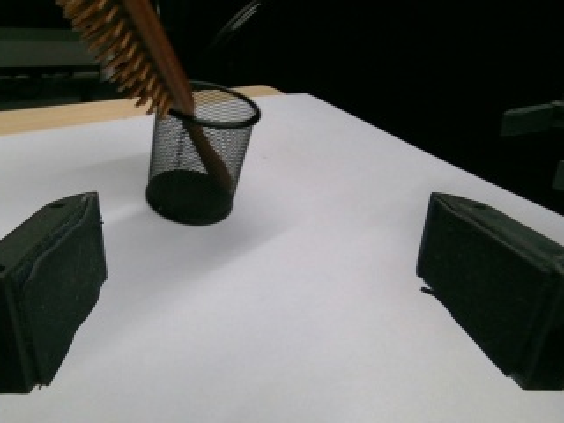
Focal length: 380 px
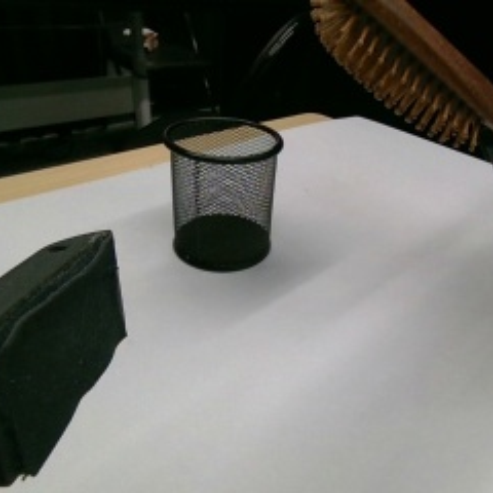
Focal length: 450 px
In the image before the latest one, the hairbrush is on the left.
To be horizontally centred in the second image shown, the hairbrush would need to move left.
